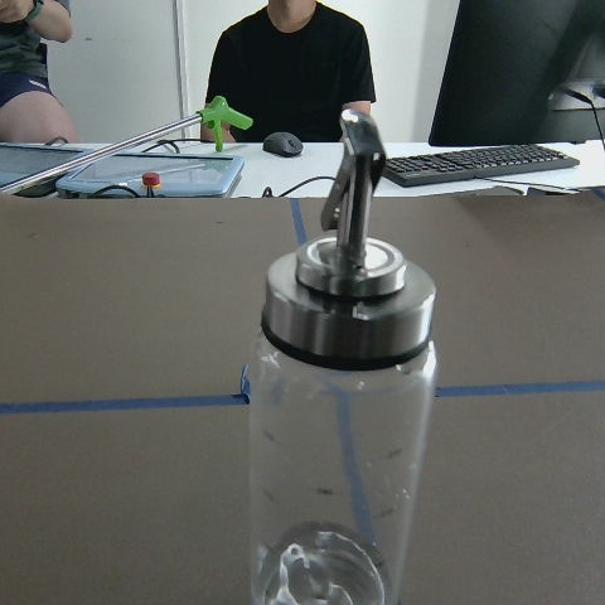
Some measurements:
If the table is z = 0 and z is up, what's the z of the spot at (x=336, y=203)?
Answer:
About 0.187 metres
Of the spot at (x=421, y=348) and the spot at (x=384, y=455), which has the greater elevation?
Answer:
The spot at (x=421, y=348)
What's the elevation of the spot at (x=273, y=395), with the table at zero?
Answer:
About 0.126 metres
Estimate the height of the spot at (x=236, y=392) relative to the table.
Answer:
About 0.000 metres
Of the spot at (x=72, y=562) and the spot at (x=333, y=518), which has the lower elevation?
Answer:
The spot at (x=72, y=562)
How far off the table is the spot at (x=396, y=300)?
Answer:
About 0.160 metres
